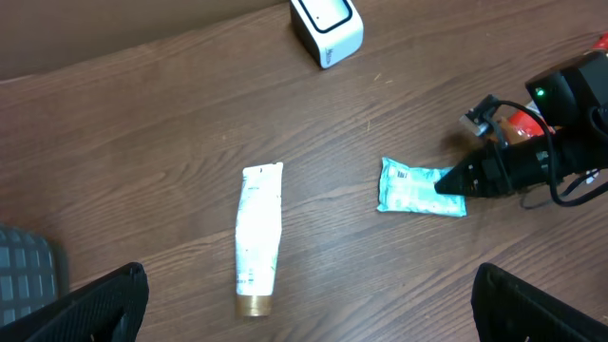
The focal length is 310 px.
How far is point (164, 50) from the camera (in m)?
0.567
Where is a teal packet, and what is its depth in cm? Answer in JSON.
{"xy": [416, 186], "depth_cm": 48.2}
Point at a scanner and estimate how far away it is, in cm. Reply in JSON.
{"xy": [326, 27], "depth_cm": 49.7}
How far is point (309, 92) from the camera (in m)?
0.540
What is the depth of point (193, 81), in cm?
54.8
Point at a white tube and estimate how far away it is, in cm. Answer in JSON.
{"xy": [258, 237], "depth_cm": 43.8}
